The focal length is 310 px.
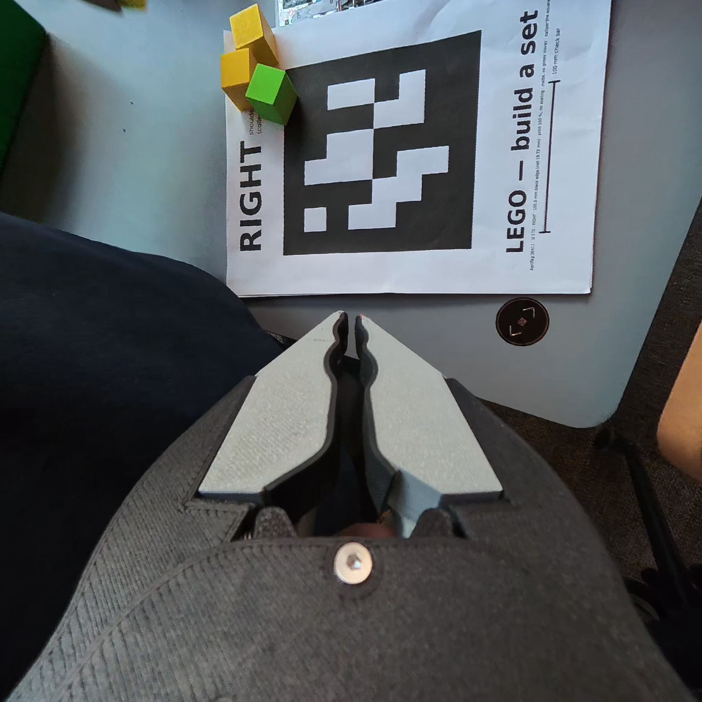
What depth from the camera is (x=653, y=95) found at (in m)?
0.199

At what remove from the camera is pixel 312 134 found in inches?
9.96

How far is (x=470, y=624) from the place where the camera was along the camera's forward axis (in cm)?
4.4

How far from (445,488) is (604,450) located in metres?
0.988

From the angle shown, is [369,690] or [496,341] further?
[496,341]

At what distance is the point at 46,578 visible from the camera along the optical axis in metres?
0.099

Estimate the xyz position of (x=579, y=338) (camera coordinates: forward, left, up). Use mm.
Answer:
(219, -161, 10)

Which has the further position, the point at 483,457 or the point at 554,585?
the point at 483,457

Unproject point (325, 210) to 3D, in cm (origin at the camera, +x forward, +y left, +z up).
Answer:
(25.5, 2.1, 11.6)

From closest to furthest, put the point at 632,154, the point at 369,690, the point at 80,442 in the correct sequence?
the point at 369,690
the point at 80,442
the point at 632,154

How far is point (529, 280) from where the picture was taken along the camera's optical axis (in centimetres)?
22.3

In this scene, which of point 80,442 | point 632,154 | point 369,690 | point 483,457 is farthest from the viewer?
point 632,154

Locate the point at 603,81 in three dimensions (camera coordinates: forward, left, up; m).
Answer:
(0.204, -0.166, 0.179)

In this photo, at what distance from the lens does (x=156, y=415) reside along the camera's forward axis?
0.462 ft

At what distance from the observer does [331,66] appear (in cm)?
24.6

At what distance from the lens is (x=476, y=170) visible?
0.227 metres

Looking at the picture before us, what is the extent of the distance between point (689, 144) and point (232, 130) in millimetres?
332

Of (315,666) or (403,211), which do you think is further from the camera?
(403,211)

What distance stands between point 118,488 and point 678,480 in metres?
1.175

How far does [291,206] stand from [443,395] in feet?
0.759

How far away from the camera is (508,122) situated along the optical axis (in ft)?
0.720

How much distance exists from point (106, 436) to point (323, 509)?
0.362ft

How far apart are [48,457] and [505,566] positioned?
0.146 metres
